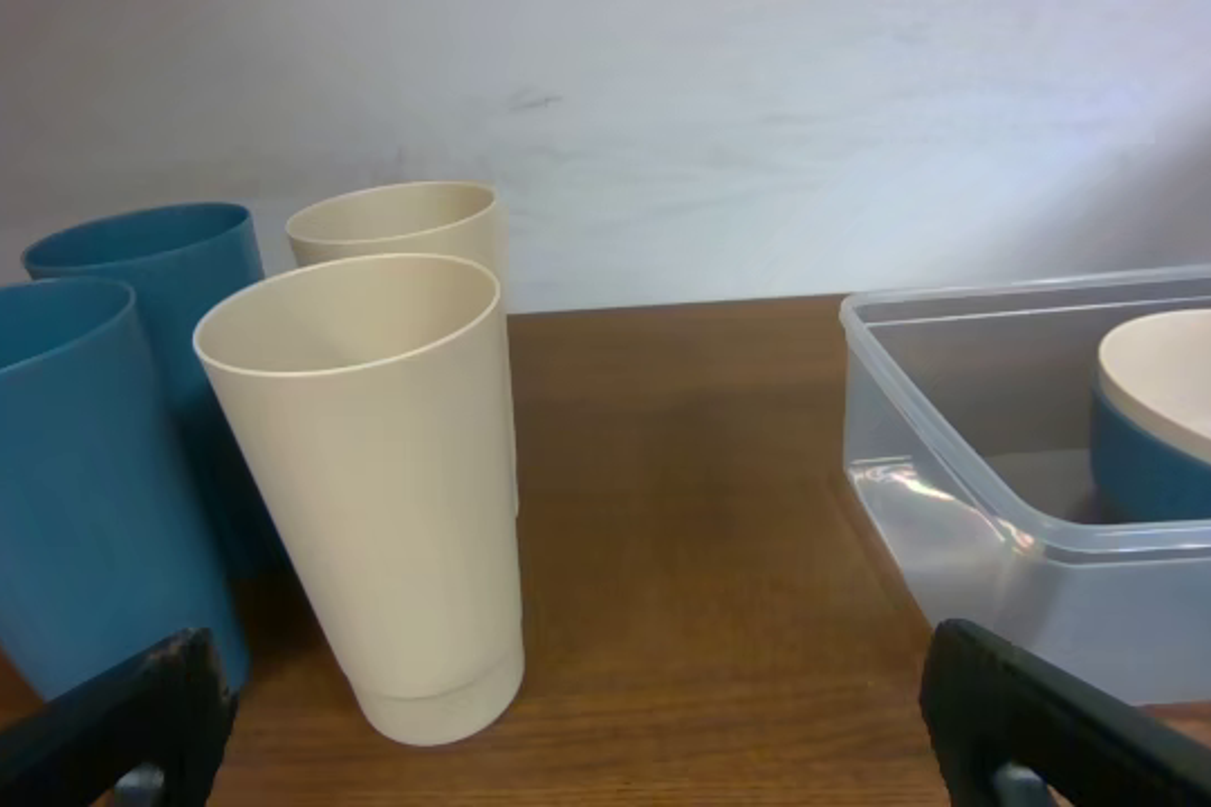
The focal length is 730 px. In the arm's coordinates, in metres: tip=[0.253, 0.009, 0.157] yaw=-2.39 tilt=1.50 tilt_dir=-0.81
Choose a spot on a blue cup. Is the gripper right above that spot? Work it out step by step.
Blue cup: at (25, 469)
Spot straight below the gripper: below the picture
Error right in the picture: about -0.164 m
Error up in the picture: about 0.107 m
Picture right, in the arm's axes = (cos(yaw), sin(yaw)) = (cos(-2.39), sin(-2.39)) = (-0.731, -0.683)
Picture up, in the arm's axes = (-sin(yaw), cos(yaw)) = (0.683, -0.731)
Move = error right * picture right + error up * picture up = -0.164 * (-0.731, -0.683) + 0.107 * (0.683, -0.731) = (0.193, 0.034) m
Target = tip + move = (0.253, 0.009) + (0.193, 0.034) = (0.446, 0.043) m
Distance to move = sqrt(0.193^2 + 0.034^2) = 0.196 m
Lined up (within 0.02 m)? 0.196 >= 0.02, so no
